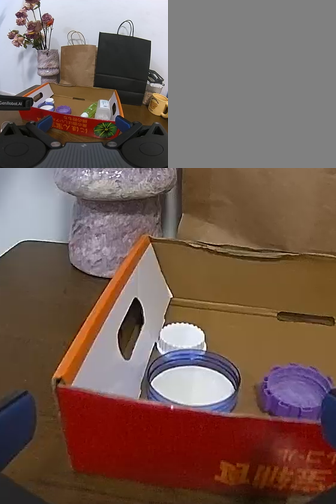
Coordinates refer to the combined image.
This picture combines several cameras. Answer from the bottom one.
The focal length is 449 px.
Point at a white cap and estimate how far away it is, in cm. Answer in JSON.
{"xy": [182, 337], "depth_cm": 36.0}
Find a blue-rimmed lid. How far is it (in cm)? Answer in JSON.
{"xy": [193, 382], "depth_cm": 32.8}
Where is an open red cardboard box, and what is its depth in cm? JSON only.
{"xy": [182, 440], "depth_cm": 21.7}
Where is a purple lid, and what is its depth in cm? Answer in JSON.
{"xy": [294, 391], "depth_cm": 29.8}
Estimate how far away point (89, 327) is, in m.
0.27
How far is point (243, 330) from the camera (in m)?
0.41
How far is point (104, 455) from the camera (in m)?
0.23
